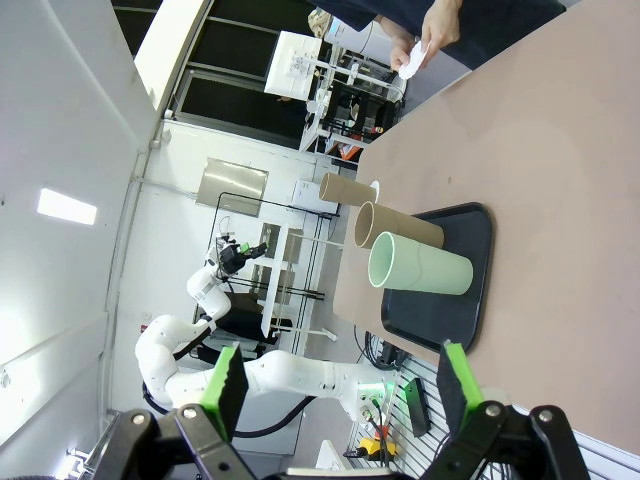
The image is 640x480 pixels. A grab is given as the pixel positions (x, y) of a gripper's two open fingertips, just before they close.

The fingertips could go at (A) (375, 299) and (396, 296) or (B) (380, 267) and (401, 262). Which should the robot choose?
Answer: B

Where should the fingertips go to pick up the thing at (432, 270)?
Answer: [[398, 292], [407, 233]]

